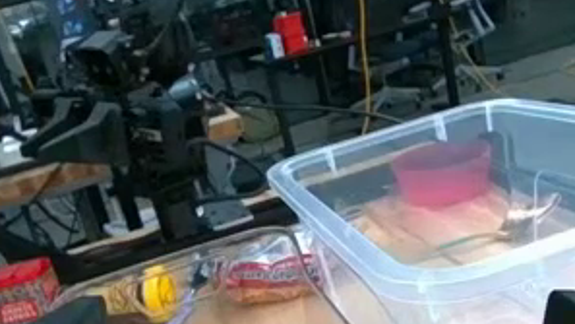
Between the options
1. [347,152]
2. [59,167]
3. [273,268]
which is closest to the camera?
[347,152]

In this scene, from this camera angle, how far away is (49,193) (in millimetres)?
1736

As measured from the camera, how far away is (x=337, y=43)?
4506 mm

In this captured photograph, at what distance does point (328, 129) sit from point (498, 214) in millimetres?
4114

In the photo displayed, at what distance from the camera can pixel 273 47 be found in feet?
14.27

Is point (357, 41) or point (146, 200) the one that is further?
point (357, 41)

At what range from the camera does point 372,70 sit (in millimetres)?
4831

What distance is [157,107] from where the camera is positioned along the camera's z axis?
23.25 inches

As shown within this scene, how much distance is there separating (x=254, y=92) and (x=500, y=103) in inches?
168.85

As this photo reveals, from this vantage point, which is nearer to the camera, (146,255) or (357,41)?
(146,255)

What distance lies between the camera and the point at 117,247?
78.9 cm

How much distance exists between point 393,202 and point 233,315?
194 mm

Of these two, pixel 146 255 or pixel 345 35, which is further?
pixel 345 35

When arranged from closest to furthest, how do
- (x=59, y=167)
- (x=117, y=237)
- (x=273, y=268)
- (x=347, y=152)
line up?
(x=347, y=152) < (x=273, y=268) < (x=117, y=237) < (x=59, y=167)

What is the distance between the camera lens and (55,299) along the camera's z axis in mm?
605

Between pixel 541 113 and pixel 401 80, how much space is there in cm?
456.2

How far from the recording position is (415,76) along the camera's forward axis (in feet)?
16.10

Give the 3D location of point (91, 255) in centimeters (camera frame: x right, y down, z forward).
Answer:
(-24.2, 11.5, 77.0)

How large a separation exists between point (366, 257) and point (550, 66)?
514.0cm

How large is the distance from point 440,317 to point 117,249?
0.62 m

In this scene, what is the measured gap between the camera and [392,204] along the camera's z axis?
1.514 ft

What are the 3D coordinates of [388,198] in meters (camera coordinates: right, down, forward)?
(0.073, 0.027, 0.460)

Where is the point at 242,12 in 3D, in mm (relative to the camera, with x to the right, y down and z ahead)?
(-318, -1048, 4610)
